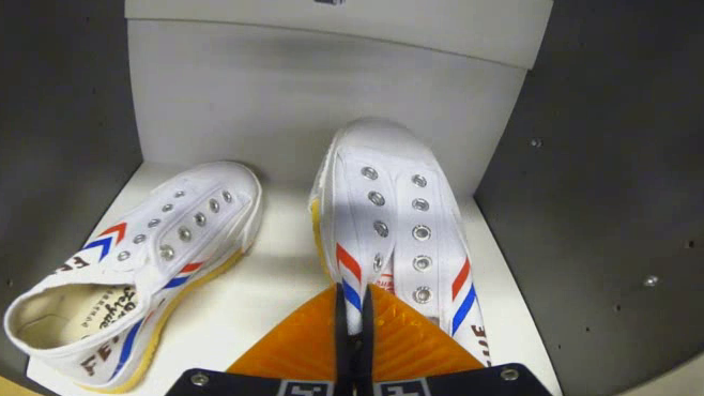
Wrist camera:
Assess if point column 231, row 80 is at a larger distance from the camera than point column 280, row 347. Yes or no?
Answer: Yes
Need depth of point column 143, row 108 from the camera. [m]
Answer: Approximately 0.271 m
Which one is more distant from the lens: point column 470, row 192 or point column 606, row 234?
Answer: Point column 470, row 192
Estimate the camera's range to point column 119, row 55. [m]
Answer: Approximately 0.219 m
